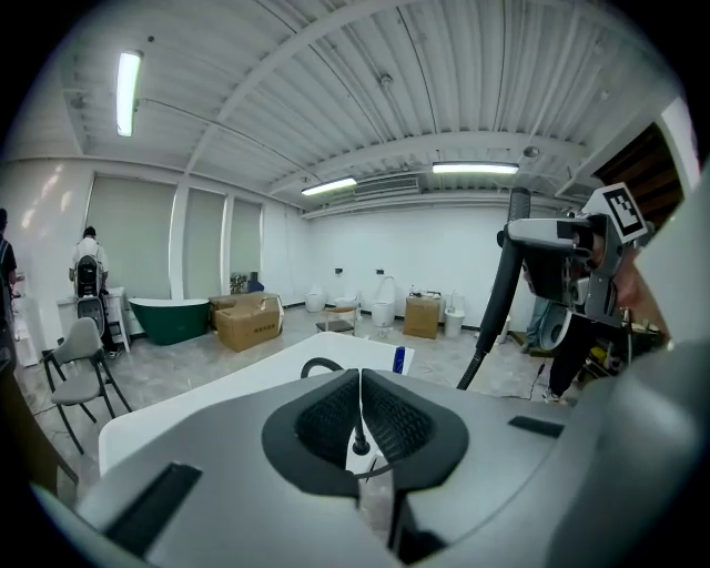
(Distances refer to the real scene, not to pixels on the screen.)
how far between pixel <348, 340> and pixel <454, 198>
Reply in plain English.
=> roughly 3.17 m
Depth comparison between pixel <204, 280> and pixel <348, 340>: which is farther? Reply in plain English.
=> That's pixel <204, 280>.
how far pixel <204, 280> from pixel <469, 311>
Reply in plain English.
=> I get 5.33 m.
How far away from the viewer does pixel <208, 233> sit? Reply in plain English.
=> It's 2.51 m away.
how far apart pixel <457, 245> and pixel <208, 233>
Reply in plain English.
=> roughly 5.00 m
how far away is pixel <469, 311> from the camera in this shot
Reply in plain English.
=> Estimated at 3.10 m.
Looking at this photo, what's the depth of pixel <241, 184>? Reply in plain English.
=> The depth is 2.64 m.
For this image, determine the depth of pixel <454, 198>. Reply in plain English.
=> Estimated at 2.72 m.
